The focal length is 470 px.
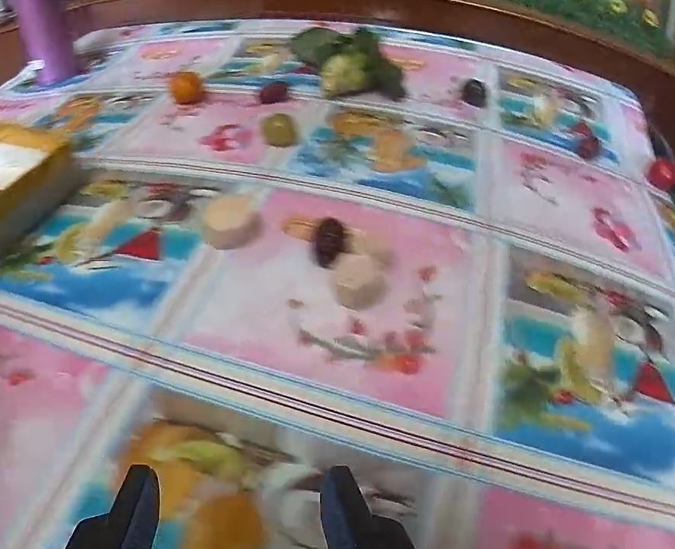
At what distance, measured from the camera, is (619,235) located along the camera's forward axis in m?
0.294

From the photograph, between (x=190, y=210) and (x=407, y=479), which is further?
(x=190, y=210)

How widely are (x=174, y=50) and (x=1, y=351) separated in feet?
1.507

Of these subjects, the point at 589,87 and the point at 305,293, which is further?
the point at 589,87

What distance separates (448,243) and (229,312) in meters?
0.129

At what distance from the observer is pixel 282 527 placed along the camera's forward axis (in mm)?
147

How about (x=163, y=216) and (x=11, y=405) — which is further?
(x=163, y=216)

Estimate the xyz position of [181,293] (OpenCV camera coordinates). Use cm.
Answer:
(-7.7, 0.9, 22.4)

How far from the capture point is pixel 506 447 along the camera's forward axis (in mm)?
176

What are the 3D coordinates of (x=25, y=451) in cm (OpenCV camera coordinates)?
(-12.8, 7.1, 15.5)

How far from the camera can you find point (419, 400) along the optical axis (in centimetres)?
19.0

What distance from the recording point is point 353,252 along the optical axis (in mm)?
236

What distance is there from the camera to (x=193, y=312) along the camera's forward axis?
21.6 cm

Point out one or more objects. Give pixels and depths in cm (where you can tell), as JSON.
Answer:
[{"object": "green fruit", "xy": [278, 128], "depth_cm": 32.4}, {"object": "small red fruit", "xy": [665, 173]}]

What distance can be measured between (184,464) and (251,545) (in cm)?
4.2

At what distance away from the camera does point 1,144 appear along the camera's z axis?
30.6 centimetres

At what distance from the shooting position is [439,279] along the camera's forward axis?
0.243 meters

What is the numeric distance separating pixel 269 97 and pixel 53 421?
316 mm
